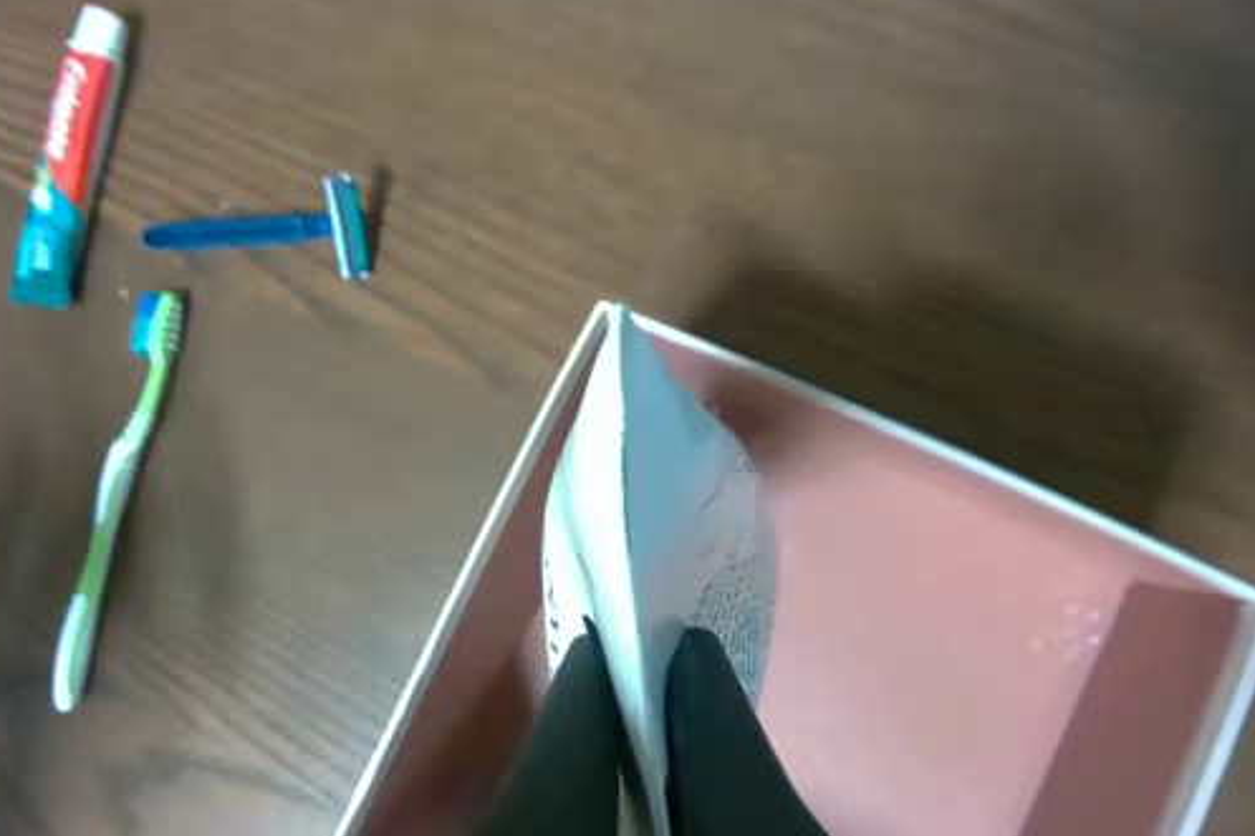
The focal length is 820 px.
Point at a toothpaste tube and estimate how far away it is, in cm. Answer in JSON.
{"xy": [89, 71], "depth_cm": 38.3}
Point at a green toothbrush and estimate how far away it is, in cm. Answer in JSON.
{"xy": [162, 309], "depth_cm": 36.5}
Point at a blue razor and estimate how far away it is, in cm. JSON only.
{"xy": [190, 236], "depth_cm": 37.4}
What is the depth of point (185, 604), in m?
0.351
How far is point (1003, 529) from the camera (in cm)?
29.3
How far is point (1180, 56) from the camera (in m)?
0.308
